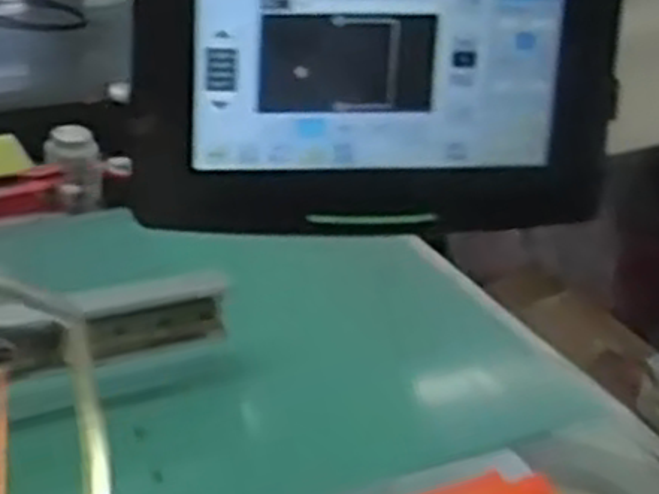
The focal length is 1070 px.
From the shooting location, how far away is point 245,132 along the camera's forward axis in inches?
17.44

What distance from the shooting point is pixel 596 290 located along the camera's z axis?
4.559ft

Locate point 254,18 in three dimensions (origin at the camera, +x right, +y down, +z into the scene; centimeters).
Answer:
(-3.0, -9.2, 42.6)

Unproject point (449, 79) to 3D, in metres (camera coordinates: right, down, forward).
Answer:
(0.050, -0.071, 0.458)

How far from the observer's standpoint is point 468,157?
46.8 centimetres

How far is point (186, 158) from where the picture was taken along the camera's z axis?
44.0 centimetres

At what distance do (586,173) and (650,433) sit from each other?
0.372m

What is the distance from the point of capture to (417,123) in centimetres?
46.0

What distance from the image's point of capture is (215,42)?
1.404 feet

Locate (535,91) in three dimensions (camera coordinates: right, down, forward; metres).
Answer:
(0.087, -0.067, 0.468)

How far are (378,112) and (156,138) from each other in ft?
0.307

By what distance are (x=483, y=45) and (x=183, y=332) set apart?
257 millimetres

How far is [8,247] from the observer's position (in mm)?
771

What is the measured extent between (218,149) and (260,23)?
0.056m

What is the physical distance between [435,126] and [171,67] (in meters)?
0.116

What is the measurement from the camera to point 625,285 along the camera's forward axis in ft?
4.515

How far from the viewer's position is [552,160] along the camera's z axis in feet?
1.574
